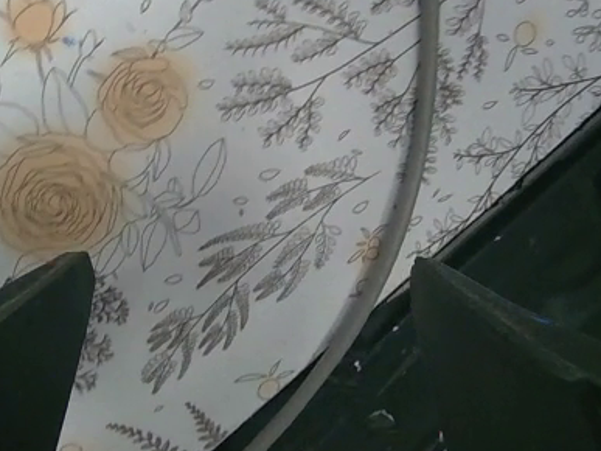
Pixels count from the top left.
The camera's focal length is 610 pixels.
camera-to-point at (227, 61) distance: 188 millimeters
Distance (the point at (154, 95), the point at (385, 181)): 87 millimeters
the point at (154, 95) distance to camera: 184 millimeters
